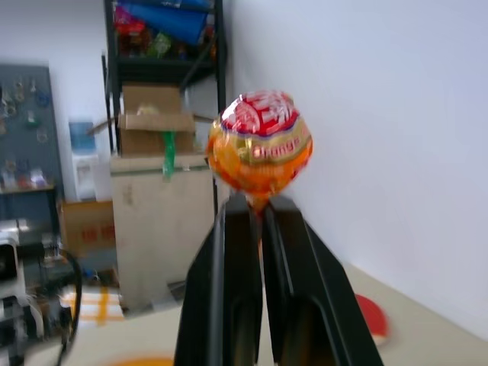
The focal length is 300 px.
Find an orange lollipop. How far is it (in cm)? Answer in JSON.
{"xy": [260, 145], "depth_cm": 8.3}
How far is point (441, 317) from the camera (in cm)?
56.1
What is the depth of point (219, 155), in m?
0.089
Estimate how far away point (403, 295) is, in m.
0.640
